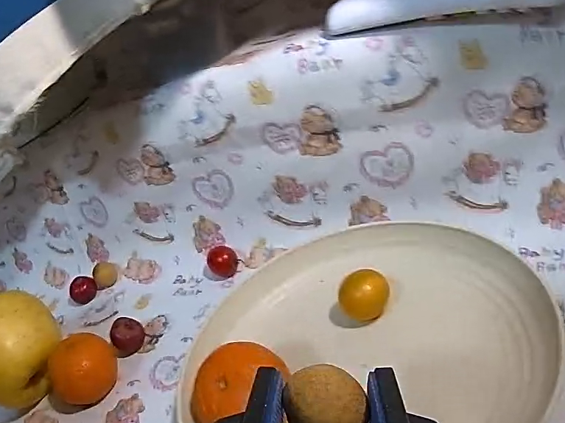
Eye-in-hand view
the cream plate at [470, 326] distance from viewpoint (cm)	23.1
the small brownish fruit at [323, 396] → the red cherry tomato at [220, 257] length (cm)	23.9
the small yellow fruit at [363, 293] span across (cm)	2.8
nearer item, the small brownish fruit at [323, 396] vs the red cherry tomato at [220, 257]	small brownish fruit
